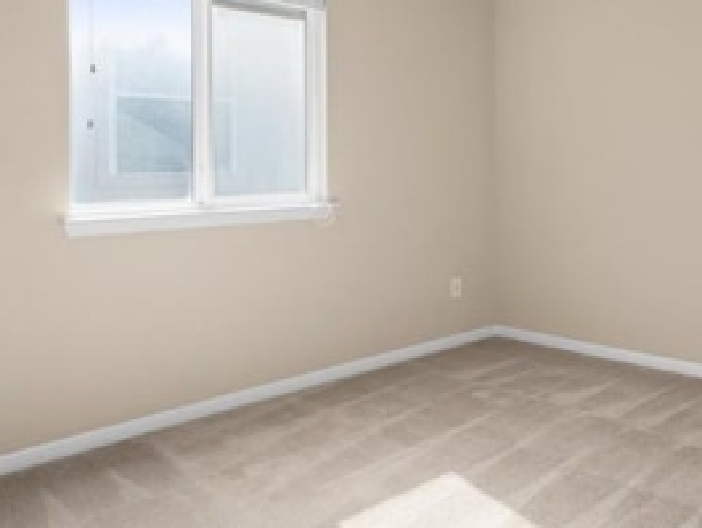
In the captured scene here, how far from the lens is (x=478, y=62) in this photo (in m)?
4.81

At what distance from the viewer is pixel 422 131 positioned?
4597mm

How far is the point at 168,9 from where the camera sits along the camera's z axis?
12.0 ft

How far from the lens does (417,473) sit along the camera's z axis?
9.97 feet

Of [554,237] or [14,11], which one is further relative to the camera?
[554,237]

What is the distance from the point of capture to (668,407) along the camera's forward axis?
3.54 meters

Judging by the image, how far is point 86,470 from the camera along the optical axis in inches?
132

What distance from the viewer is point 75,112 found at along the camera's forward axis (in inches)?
136

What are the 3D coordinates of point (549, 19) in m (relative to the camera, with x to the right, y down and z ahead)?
(1.23, -1.51, 4.49)

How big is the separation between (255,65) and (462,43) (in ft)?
4.67

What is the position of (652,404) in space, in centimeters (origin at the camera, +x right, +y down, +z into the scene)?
(146, 68, 359)

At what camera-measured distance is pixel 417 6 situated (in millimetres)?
4463

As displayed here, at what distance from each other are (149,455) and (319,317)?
1133 mm

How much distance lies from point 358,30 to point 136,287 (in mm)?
1766

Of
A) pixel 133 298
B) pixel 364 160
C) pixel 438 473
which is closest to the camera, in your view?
pixel 438 473

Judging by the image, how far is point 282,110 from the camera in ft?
13.5

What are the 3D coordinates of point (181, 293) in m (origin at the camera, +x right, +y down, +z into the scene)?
(-0.73, 0.11, 3.78)

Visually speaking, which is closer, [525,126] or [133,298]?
[133,298]

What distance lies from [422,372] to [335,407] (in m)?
0.67

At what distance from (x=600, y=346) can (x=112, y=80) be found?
297 cm

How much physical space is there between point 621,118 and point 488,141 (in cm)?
103

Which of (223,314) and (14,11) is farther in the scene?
(223,314)

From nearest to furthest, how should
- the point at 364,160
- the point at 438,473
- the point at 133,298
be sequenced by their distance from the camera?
the point at 438,473 < the point at 133,298 < the point at 364,160
